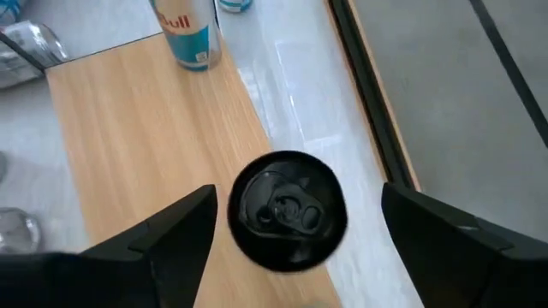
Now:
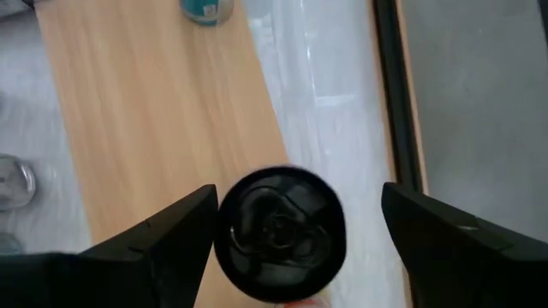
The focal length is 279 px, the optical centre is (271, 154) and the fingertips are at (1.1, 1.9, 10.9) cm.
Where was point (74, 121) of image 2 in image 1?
[81, 171]
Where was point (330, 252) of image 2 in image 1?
[334, 223]
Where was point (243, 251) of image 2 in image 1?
[253, 231]
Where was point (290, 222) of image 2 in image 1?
[294, 200]
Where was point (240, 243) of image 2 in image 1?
[249, 225]
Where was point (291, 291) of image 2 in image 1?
[300, 265]
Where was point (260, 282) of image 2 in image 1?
[272, 260]
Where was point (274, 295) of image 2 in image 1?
[287, 268]
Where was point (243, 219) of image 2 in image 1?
[250, 203]
